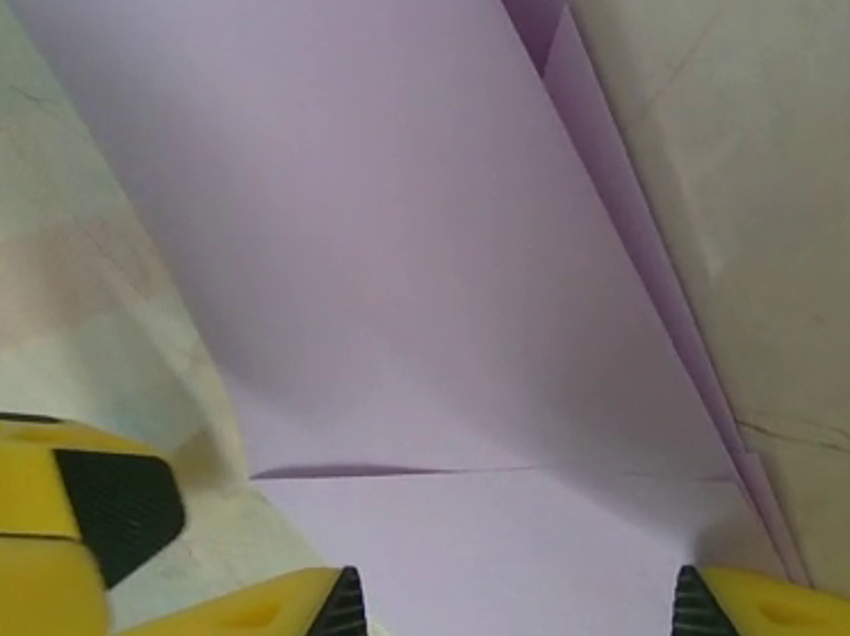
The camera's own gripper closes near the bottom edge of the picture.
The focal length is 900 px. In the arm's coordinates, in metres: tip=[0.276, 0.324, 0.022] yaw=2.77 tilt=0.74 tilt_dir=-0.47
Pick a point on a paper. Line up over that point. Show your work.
Paper: pixel (290, 178)
Going straight down, the gripper lands at: (597, 549)
Offset right in the picture ≈ -0.051 m
Offset up in the picture ≈ 0.035 m
Picture right, in the arm's axes = (cos(yaw), sin(yaw)) = (cos(2.77), sin(2.77)) = (-0.932, 0.363)
Picture up, in the arm's axes = (-sin(yaw), cos(yaw)) = (-0.363, -0.932)
Move = offset right × picture right + offset up × picture up = -0.051 × (-0.932, 0.363) + 0.035 × (-0.363, -0.932) = (0.035, -0.051) m
Target = tip + move = (0.276, 0.324) + (0.035, -0.051) = (0.311, 0.273) m
Distance to move = √(0.035² + (-0.051)²) = 0.062 m
Lined up before moving (within 0.02 m)? 0.062 ≥ 0.02, so no
